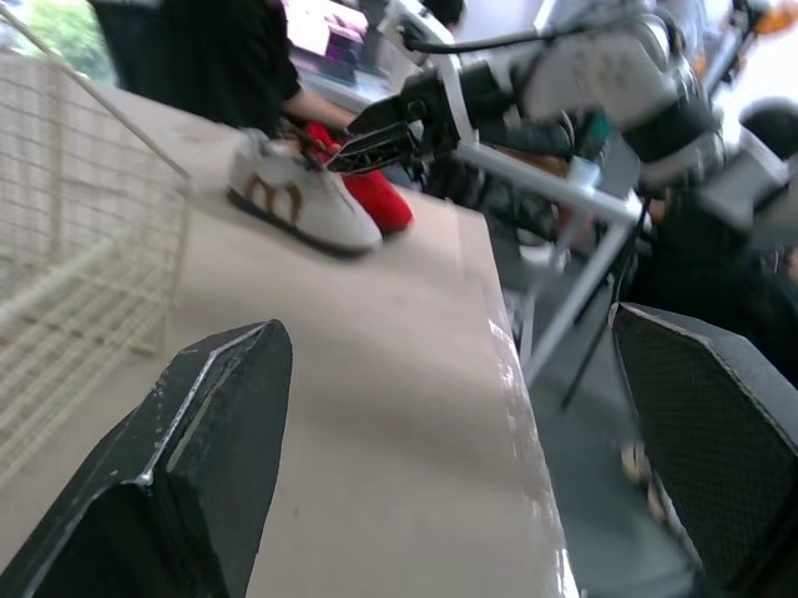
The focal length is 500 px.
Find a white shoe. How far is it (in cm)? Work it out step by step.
Position in the image: (276, 187)
Endpoints: (233, 160), (380, 232)
Apparent span = √((380 - 233)² + (232 - 160)²) = 164 px
True span ≈ 14.6 cm
Depth = focal length · true span / apparent span = 500 · 14.6 / 164 = 44.5 cm
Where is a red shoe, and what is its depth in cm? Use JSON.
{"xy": [383, 204], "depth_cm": 50.6}
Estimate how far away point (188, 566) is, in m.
0.06
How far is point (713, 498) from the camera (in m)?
0.07
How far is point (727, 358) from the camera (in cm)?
6.9
